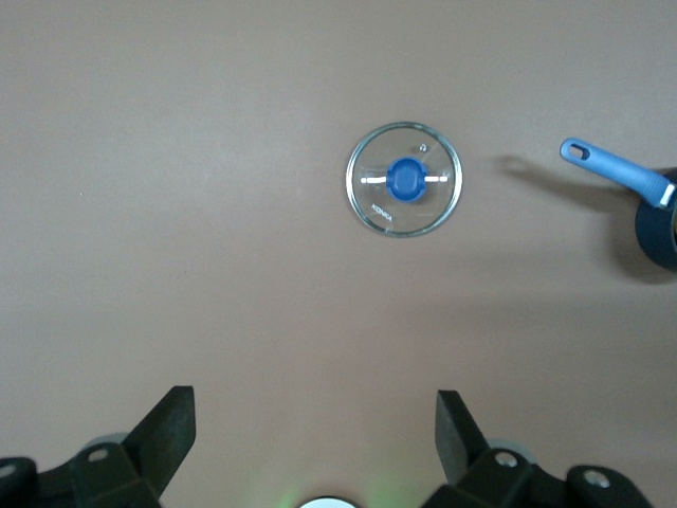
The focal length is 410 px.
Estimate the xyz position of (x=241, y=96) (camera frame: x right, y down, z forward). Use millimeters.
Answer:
(-152, -246, 621)

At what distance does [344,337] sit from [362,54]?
0.435 metres

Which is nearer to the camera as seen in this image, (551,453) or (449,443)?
(449,443)

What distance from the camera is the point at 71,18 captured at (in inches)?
24.32

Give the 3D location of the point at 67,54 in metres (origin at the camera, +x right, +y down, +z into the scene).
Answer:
(-0.422, -0.314, 0.625)

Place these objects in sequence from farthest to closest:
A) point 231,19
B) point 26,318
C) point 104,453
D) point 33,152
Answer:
1. point 26,318
2. point 33,152
3. point 231,19
4. point 104,453

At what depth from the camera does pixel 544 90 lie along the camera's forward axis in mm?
597

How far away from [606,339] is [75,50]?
3.094 feet

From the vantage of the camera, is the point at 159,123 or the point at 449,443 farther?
the point at 159,123

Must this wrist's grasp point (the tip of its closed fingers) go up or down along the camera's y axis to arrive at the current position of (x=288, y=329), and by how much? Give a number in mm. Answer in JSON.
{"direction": "down", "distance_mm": 54}

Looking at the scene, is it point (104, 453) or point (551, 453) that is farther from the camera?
point (551, 453)

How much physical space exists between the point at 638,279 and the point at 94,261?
2.851 feet

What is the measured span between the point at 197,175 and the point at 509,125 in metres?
0.482

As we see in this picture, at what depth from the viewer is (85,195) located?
0.656m

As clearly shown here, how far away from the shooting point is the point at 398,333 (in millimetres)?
663

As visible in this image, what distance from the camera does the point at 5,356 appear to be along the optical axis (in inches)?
27.69

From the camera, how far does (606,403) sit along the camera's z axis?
2.170ft

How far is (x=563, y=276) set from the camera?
635 millimetres

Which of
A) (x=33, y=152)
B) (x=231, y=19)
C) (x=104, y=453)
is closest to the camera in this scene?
(x=104, y=453)

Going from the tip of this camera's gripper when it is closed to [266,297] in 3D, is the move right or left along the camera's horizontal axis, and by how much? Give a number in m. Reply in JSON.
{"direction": "left", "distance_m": 0.112}

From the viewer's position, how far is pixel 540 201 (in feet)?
2.036

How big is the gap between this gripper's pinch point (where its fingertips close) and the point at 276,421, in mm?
584

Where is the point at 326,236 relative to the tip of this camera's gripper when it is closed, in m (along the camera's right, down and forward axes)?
(-0.014, -0.097, 0.482)

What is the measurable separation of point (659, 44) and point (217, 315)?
774 millimetres

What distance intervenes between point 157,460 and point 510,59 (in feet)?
2.169

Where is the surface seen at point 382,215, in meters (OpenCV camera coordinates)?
(0.063, -0.067, 0.636)

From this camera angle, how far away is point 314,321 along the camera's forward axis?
0.667m
